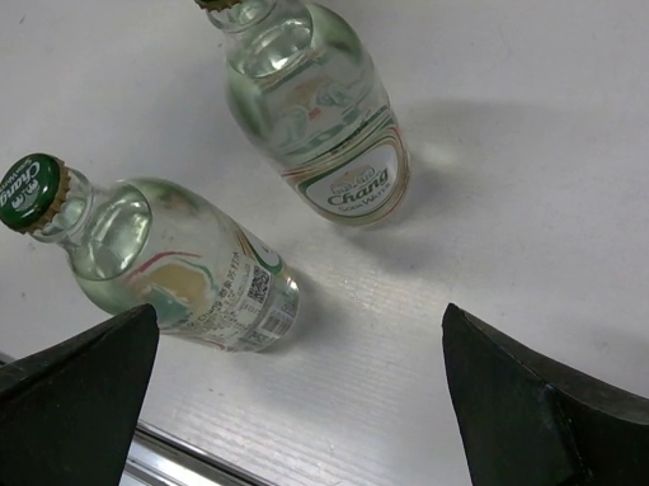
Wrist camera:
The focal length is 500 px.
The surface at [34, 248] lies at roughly 39.7 centimetres from the camera.
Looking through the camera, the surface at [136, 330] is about 13.2 centimetres away.
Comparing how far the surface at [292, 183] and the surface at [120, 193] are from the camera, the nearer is the surface at [120, 193].
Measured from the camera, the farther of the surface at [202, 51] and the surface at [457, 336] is the surface at [202, 51].
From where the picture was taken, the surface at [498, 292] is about 25.8 centimetres away.
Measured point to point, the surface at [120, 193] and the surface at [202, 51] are 25.1 centimetres apart.
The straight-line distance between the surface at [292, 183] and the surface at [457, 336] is 12.9 centimetres.
